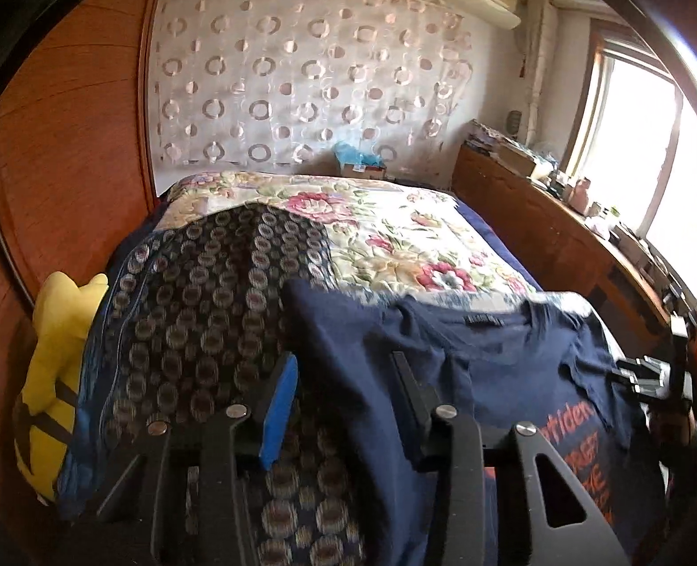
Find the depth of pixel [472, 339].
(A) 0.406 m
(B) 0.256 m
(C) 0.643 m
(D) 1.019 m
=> (B)
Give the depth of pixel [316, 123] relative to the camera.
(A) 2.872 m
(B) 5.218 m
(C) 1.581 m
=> (C)
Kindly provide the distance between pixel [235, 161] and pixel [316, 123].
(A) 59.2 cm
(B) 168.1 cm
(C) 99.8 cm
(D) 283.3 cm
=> (A)
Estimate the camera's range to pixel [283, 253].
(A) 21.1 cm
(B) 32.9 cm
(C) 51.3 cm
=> (A)
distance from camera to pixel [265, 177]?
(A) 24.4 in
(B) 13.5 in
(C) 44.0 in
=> (C)
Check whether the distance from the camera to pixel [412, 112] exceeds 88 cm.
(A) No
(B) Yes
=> (B)
